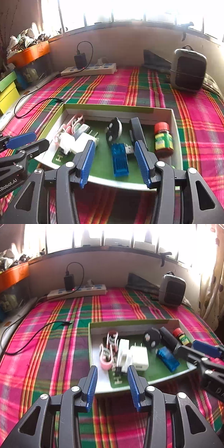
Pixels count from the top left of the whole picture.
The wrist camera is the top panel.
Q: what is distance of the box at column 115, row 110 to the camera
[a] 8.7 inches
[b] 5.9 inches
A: [a]
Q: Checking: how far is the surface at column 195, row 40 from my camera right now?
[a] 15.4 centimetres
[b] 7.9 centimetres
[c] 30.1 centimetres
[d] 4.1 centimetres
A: [c]
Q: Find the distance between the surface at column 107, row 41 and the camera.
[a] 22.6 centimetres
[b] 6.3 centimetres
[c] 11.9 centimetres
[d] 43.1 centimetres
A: [d]
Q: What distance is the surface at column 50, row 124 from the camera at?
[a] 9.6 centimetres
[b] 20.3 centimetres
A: [b]
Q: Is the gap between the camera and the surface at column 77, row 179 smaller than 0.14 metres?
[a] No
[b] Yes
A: [b]
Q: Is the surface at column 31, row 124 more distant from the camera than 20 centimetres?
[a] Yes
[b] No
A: [a]
